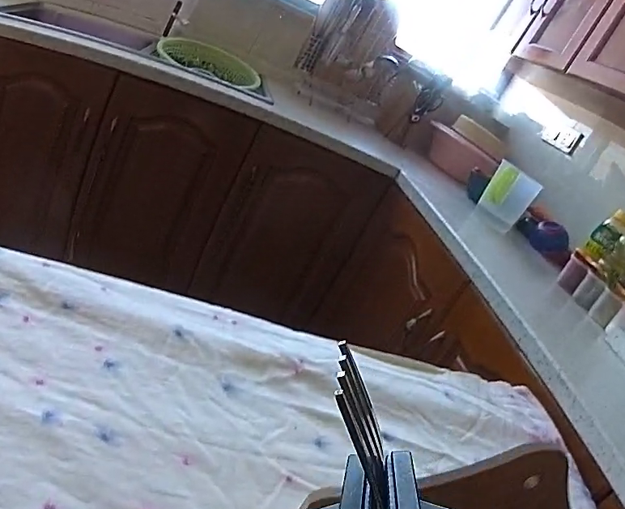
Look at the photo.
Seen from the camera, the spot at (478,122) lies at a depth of 174.1 centimetres.
